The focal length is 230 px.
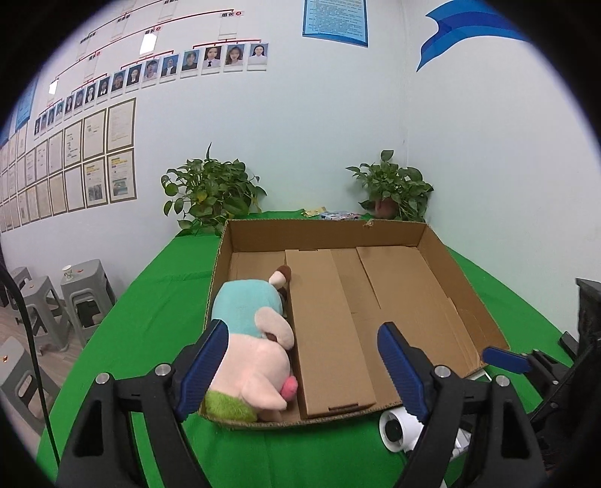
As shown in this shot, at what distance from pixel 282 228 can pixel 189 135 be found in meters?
1.143

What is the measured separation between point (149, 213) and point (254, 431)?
1.520m

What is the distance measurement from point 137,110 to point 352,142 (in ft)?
4.705

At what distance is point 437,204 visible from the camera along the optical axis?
40.60 inches

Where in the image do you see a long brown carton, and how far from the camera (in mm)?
[327,330], 270 mm

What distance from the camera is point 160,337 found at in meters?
0.337

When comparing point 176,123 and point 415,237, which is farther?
point 176,123

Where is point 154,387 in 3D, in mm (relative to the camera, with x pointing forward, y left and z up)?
(59, 52, -46)

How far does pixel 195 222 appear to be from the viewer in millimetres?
936

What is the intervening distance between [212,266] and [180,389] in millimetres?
585

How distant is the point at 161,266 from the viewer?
593 mm

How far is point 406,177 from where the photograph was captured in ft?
3.611

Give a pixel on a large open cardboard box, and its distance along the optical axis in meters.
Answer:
[466, 297], 0.360 meters

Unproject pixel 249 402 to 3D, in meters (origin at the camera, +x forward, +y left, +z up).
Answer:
(0.178, 0.048, -0.135)

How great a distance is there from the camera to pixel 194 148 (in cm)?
115.4

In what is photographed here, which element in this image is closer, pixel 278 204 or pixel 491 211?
pixel 491 211

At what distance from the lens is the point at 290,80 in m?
1.048

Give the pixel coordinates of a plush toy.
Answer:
[255,338]

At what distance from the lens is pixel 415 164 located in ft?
3.956
